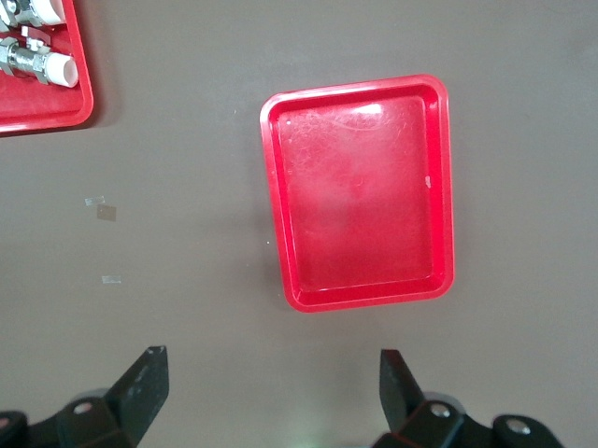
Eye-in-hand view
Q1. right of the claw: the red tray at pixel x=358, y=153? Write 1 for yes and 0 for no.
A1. 1

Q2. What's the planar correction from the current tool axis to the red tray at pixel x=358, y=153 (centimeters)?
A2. It's 10.0 centimeters to the right and 12.3 centimeters up in the gripper's frame.

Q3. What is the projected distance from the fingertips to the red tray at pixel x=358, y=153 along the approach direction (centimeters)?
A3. 39.4 centimeters in the pointing direction.

